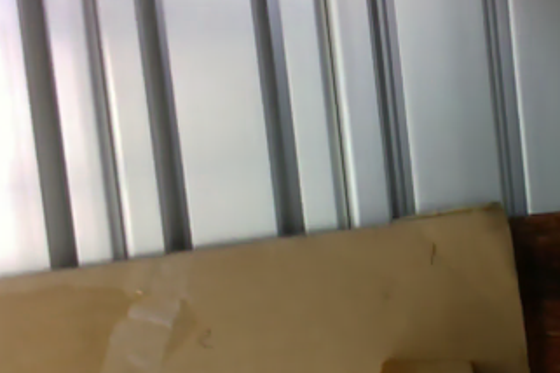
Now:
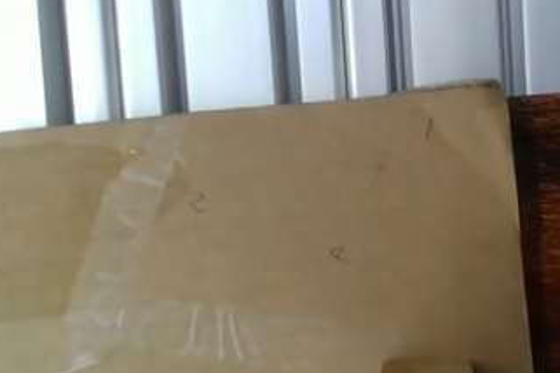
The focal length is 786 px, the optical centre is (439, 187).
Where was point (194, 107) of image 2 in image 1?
[197, 239]
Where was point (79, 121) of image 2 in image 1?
[82, 259]
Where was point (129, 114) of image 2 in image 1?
[132, 249]
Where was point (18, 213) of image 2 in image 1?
[26, 357]
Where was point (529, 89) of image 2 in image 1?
[530, 206]
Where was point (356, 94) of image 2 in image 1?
[359, 220]
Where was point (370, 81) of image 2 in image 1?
[372, 206]
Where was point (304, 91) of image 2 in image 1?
[307, 219]
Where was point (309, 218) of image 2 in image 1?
[317, 349]
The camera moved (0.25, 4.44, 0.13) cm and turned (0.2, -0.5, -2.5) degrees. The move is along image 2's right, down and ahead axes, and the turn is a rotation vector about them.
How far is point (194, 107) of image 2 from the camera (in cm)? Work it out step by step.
Match in image 1: (197, 239)
Lens distortion: small
Corrected for the turn = (197, 239) rotated by (-0.2, 0.5, 2.5) degrees = (202, 231)
Parallax in y = 231 − 107 = 124 px
Pixels from centre = 231 − 187 = 44 px
Depth = (focal length × move down − pixels from centre × move ahead) / parallax = (786 × 4.44 − 44 × 0.13) / 124 = (3489.84 − 5.72) / 124 = 3484.12 / 124 = 28.1 cm
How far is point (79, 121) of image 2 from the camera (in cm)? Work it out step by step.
Match in image 1: (82, 259)
Lens distortion: small
Corrected for the turn = (82, 259) rotated by (-0.2, 0.5, 2.5) degrees = (87, 246)
Parallax in y = 246 − 121 = 125 px
Pixels from centre = 246 − 187 = 59 px
Depth = (focal length × move down − pixels from centre × move ahead) / parallax = (786 × 4.44 − 59 × 0.13) / 125 = (3489.84 − 7.67) / 125 = 3482.17 / 125 = 27.9 cm
